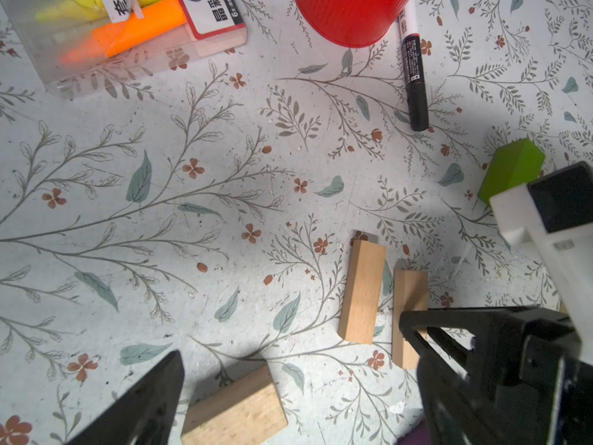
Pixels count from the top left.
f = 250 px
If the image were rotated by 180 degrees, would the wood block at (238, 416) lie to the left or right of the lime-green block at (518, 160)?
right
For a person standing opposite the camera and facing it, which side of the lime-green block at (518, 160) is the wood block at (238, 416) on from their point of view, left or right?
right
